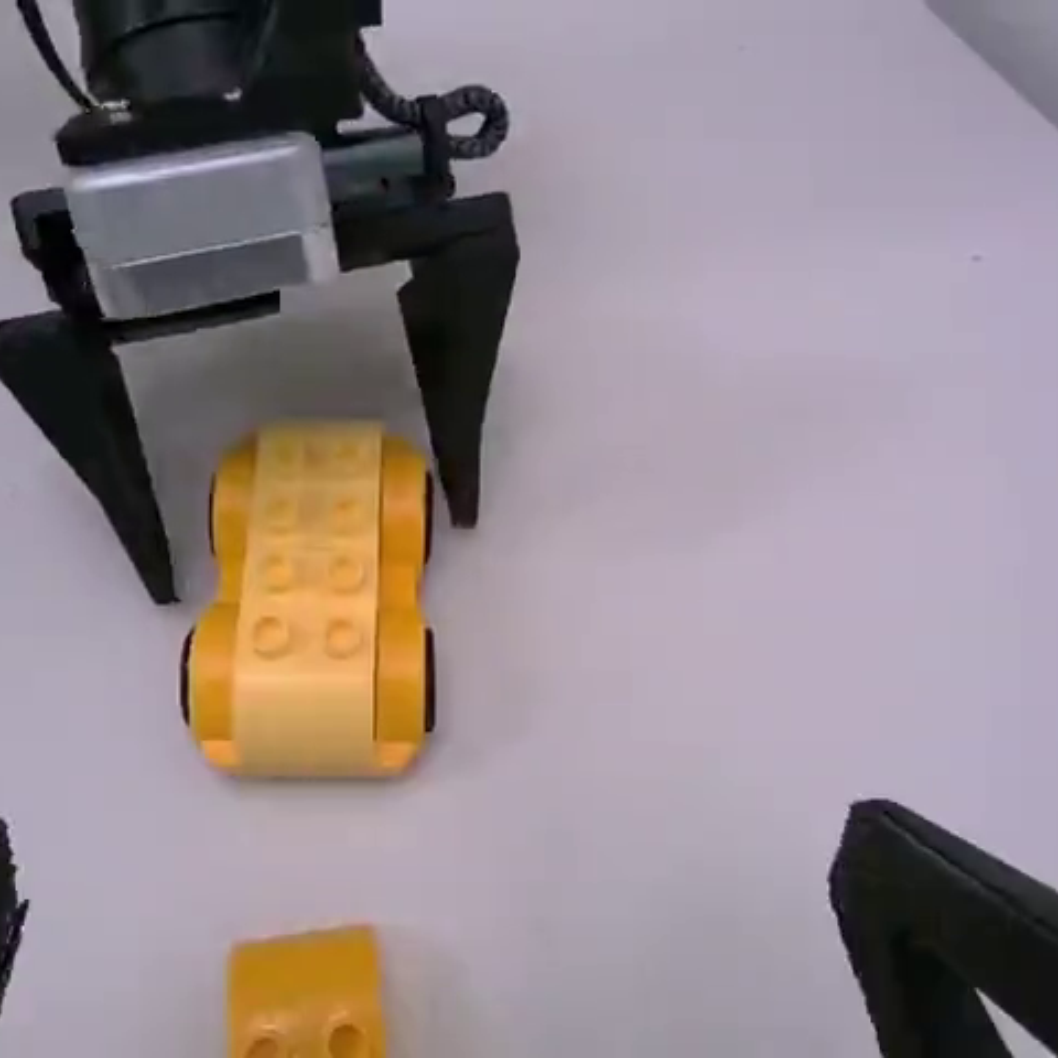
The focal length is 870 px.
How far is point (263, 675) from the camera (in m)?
0.194
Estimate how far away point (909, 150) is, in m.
0.361
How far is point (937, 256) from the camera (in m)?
0.329
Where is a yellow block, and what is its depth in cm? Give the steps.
Pixel: (305, 995)
Edge pixels: (228, 991), (382, 991)
Size in the image = 382 - 228 = 154 px
Physical size: about 3.2 cm
Distance = focal length * physical size / size in the image = 870 * 3.2 / 154 = 18.1 cm
